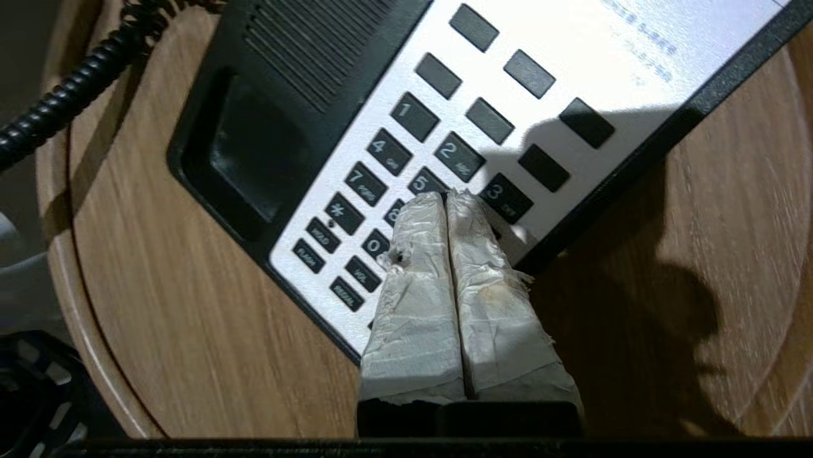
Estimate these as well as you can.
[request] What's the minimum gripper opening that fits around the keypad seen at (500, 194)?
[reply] 0.010 metres
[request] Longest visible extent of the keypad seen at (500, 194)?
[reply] 0.015 metres
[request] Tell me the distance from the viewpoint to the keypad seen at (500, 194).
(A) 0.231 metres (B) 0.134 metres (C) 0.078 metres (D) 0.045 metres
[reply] (B) 0.134 metres
